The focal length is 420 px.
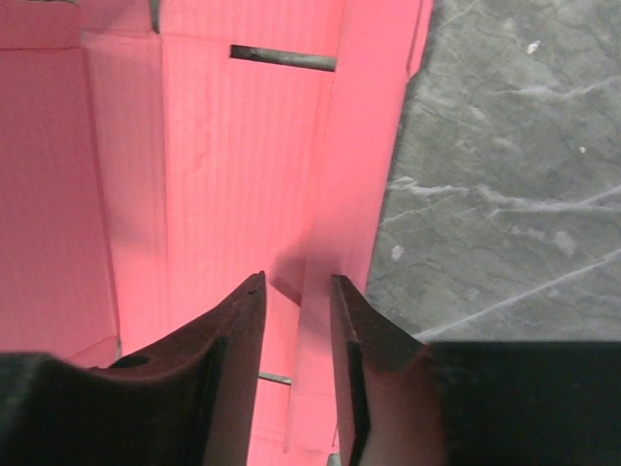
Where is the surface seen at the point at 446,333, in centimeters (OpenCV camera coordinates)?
(5.1, 3.7, 15.6)

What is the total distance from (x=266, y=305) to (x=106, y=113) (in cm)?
8.6

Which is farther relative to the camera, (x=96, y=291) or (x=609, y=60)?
(x=96, y=291)

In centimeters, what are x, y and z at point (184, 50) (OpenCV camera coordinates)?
(-4.0, -5.8, 13.3)

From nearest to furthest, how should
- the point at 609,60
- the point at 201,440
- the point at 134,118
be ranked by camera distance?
1. the point at 201,440
2. the point at 609,60
3. the point at 134,118

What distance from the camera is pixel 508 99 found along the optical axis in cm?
12.7

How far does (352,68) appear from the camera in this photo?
12.7 cm

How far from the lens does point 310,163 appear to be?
5.51 inches

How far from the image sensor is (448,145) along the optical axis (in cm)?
13.4

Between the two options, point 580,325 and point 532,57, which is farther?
point 580,325

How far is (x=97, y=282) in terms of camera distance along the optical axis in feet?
0.528

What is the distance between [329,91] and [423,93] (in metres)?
0.029

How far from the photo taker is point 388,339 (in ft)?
0.280

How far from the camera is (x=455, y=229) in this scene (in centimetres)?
14.3

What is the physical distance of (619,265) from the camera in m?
0.136

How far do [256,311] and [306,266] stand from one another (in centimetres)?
3.2

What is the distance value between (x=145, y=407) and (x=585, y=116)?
0.454 ft
